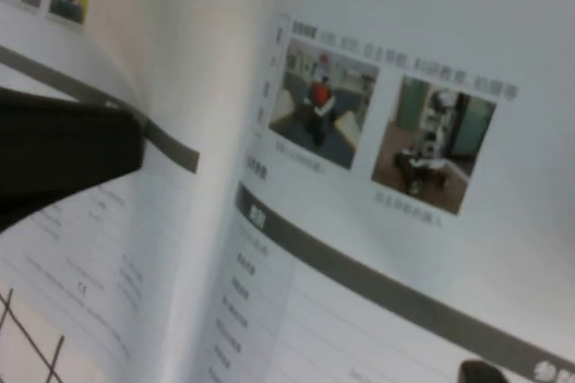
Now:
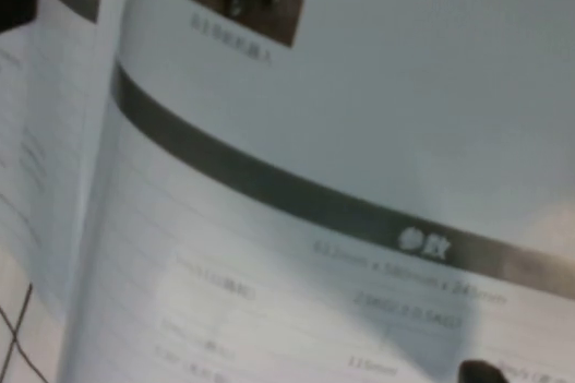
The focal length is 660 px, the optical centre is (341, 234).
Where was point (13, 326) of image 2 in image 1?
out of view
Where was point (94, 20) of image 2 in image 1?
[193, 170]
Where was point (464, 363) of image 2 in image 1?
on the gripper
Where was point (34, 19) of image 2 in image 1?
[140, 168]
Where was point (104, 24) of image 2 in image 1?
[201, 173]
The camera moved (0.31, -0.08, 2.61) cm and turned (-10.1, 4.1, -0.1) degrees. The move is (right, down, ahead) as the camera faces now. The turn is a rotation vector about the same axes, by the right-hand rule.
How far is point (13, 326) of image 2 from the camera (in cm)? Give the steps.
Match in image 1: out of view, so can't triangulate
Depth by eye ≈ 25.5 cm
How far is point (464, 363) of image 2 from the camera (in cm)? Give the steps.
Match in image 1: it moves with the camera, so can't triangulate
Depth by eye ≈ 11.1 cm
